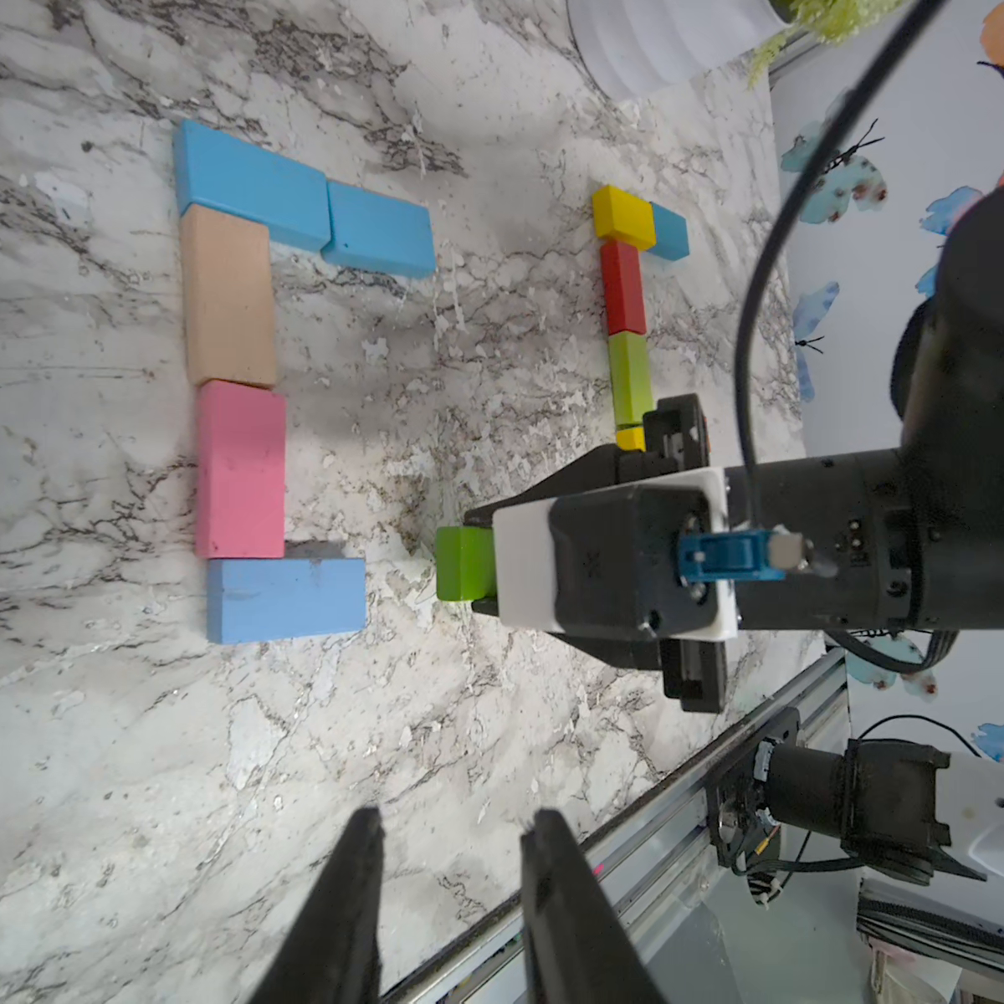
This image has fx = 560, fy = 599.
need width of the pink block at (239, 412)
30 millimetres
Could a parallel gripper set to 48 millimetres close around the tan block at (228, 298)? Return a boolean.
true
How far apart are the tan block at (228, 298) and the pink block at (239, 412) in real space, point to point?
42 millimetres
What's the physical length of the tan block at (228, 298)?
61 millimetres
